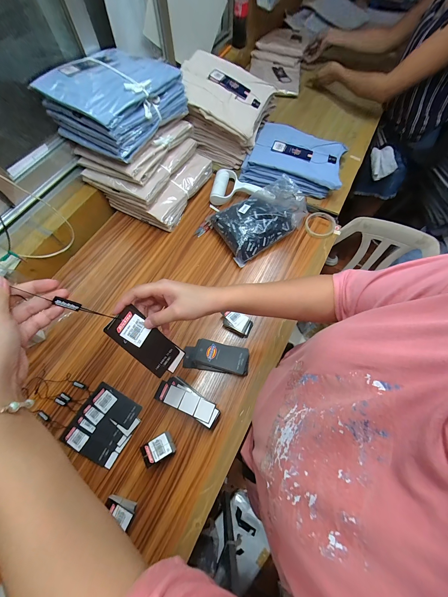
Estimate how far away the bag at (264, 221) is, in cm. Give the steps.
Opposite edges: (225, 242), (301, 192)
Real span ≈ 25.7 cm
Span in the image = √((301 - 225)² + (242 - 192)²) = 91 px
Focal length ≈ 230 px
Depth = focal length · real span / span in the image = 230 · 25.7 / 91 = 65.0 cm
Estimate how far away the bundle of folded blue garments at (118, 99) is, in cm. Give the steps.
Opposite edges: (63, 137), (175, 67)
Real span ≈ 31.3 cm
Span in the image = √((175 - 63)² + (137 - 67)²) = 132 px
Depth = focal length · real span / span in the image = 230 · 31.3 / 132 = 54.5 cm
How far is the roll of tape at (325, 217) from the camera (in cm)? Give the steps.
Opposite edges: (304, 227), (339, 227)
Real span ≈ 10.2 cm
Span in the image = 339 - 304 = 35 px
Depth = focal length · real span / span in the image = 230 · 10.2 / 35 = 67.0 cm
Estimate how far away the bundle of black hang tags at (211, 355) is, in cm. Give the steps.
Opposite edges: (184, 351), (249, 361)
Real span ≈ 14.6 cm
Span in the image = √((249 - 184)² + (361 - 351)²) = 66 px
Depth = focal length · real span / span in the image = 230 · 14.6 / 66 = 50.9 cm
